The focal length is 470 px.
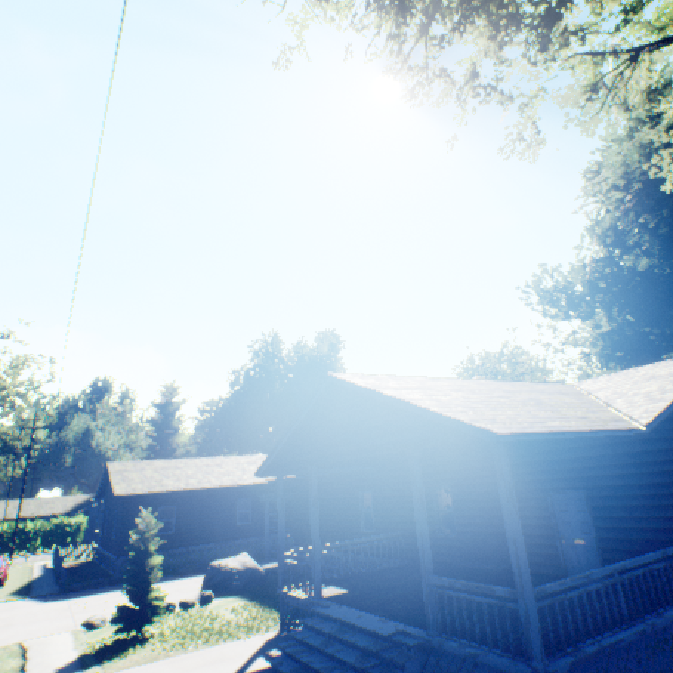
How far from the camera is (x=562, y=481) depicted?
12747 millimetres

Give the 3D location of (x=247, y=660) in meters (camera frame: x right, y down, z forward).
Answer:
(-2.16, 8.13, 13.22)

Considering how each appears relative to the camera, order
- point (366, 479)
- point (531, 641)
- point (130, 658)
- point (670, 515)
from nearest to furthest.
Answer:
point (531, 641), point (670, 515), point (130, 658), point (366, 479)

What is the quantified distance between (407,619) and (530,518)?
467 cm

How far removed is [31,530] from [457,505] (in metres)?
55.7

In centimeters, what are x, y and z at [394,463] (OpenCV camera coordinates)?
(242, 497, 1944)

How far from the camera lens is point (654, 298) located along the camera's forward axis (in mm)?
24235

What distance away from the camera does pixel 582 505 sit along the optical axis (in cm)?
1234

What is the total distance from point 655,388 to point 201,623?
1607cm

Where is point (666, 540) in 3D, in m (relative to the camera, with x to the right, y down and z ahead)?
(7.32, 4.45, 10.45)

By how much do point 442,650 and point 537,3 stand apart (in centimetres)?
1241

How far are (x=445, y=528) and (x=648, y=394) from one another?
33.7ft

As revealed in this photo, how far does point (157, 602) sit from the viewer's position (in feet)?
55.0

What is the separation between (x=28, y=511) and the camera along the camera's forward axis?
6868cm

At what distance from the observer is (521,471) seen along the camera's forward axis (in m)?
14.0

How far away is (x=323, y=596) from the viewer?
45.6 ft

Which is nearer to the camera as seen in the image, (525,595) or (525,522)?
(525,595)

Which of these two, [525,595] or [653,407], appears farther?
[653,407]

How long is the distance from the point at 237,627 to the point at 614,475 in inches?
490

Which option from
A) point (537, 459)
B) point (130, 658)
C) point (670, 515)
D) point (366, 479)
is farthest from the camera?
point (366, 479)

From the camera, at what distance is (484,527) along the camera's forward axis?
1510 cm

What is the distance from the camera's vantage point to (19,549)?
54.8 metres

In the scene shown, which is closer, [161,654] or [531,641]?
[531,641]
